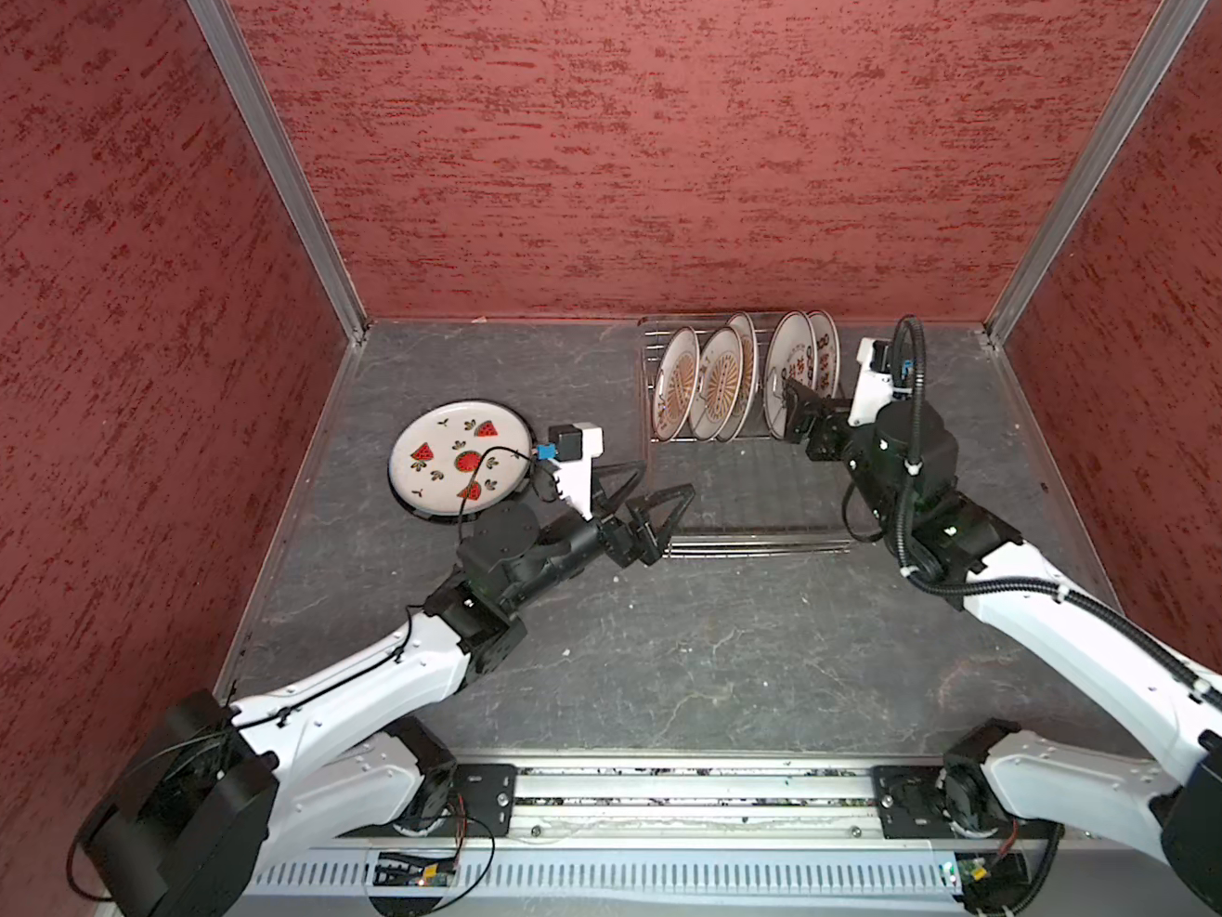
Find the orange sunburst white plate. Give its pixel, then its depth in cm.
(674, 389), 109.0 cm
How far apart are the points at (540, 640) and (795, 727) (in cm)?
33.4
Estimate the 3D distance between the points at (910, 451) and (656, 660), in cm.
47.1
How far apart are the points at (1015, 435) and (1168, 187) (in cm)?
42.1
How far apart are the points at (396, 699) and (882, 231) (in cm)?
97.9
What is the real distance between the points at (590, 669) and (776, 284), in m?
0.722
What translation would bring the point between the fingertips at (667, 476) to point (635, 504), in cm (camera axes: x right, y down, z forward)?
-3.3, 1.5, -9.4
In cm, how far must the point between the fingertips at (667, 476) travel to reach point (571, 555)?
13.9
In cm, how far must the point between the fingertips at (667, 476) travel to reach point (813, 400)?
17.6
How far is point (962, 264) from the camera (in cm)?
118.5
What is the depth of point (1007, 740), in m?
0.656
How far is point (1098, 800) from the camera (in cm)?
52.8
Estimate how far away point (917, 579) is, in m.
0.574
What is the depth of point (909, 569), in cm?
57.8
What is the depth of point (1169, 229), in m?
0.887
